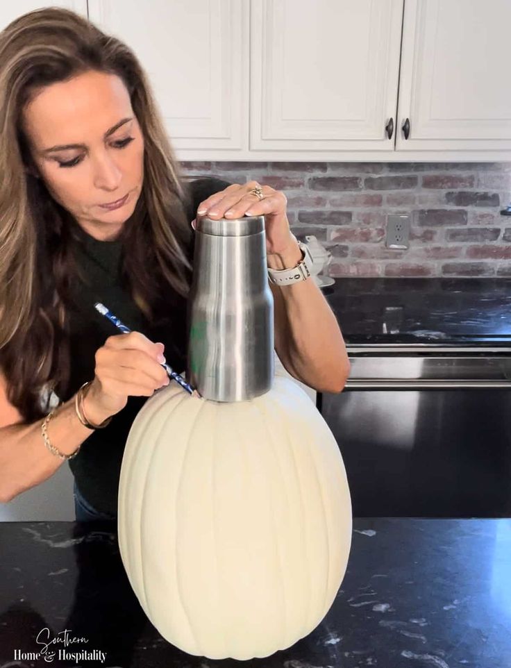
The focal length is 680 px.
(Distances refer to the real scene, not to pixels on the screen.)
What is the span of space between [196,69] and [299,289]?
47.7 inches

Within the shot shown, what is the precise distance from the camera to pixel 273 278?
100cm

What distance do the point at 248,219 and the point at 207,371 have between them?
15cm

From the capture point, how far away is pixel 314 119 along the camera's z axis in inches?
80.4

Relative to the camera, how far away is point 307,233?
2451mm

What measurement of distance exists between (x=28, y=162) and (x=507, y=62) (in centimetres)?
156

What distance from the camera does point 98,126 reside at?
0.91m

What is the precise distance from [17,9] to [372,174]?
4.05 feet

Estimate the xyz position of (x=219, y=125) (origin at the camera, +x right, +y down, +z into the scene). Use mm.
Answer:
(-109, -627, 2045)

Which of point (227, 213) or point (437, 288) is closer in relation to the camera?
point (227, 213)

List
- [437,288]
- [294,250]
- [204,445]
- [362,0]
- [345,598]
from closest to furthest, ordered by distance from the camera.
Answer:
[204,445] < [345,598] < [294,250] < [362,0] < [437,288]

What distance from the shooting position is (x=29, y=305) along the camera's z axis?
1.02m

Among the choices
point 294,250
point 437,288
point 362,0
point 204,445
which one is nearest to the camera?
point 204,445

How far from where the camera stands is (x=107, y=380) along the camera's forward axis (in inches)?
30.3

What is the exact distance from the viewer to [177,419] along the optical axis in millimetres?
678

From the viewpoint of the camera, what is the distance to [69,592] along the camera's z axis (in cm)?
79

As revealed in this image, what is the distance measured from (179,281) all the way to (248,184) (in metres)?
0.31

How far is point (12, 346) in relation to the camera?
1.02m

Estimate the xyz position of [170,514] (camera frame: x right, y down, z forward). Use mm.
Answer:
(-82, 173, 652)

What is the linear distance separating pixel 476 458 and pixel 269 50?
135cm

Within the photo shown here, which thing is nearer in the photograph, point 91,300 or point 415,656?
point 415,656

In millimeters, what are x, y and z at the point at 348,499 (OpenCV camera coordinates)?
(99, 177, 727)

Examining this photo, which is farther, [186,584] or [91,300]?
[91,300]
